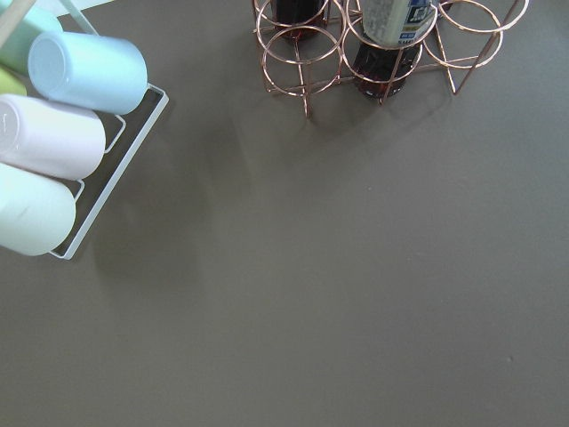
[request] The surface at 242,289 is how far from the camera in millimeters? Roughly is fine. Answer in JSON.
[reply] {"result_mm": 456}
[request] Guess how far the surface at 48,155 is from the lens. In millimeters, please. Roughly is fine. Answer in JSON.
[reply] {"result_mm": 369}
[request] If I'm looking through this camera, how far away is the surface at 285,141 in millimeters? Roughly is fine. Answer in JSON.
[reply] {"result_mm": 494}
[request] Please report the distance between the lens and the surface at 20,264. In millimeters, please. Roughly is fine. Answer in JSON.
[reply] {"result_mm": 479}
